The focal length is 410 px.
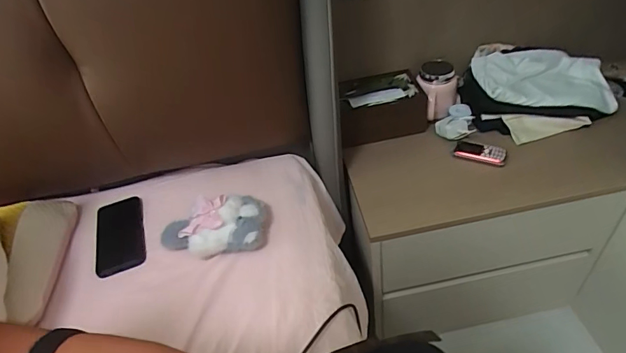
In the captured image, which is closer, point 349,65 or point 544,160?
point 544,160

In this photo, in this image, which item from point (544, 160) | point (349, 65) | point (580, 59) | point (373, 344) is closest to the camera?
point (373, 344)

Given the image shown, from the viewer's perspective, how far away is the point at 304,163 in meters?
0.840

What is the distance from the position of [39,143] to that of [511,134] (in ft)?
2.905

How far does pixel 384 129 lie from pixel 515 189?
0.982 ft

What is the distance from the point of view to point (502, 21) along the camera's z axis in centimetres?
101.1

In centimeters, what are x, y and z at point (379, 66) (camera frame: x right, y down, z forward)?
(18.4, -30.4, 113.9)

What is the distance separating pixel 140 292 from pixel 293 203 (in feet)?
0.951

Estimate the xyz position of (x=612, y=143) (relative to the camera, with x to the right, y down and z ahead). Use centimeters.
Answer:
(60.4, -6.7, 82.8)

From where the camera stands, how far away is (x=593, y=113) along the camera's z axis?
876 millimetres

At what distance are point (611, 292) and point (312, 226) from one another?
0.709 meters

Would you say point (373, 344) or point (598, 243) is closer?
point (373, 344)

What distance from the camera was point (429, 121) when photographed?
937mm

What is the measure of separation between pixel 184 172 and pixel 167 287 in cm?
26.2

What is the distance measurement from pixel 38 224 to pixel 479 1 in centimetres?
102.3

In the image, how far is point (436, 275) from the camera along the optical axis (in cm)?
87.8

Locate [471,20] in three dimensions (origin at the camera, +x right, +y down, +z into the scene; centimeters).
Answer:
(38.6, -38.0, 100.3)

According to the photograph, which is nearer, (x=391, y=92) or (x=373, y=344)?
(x=373, y=344)

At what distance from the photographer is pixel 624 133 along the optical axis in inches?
33.12

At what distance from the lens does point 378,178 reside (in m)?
0.886

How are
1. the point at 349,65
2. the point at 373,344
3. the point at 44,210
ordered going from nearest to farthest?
the point at 373,344 → the point at 44,210 → the point at 349,65

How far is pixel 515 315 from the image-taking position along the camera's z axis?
1.064 metres

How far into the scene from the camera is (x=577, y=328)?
102.1 centimetres
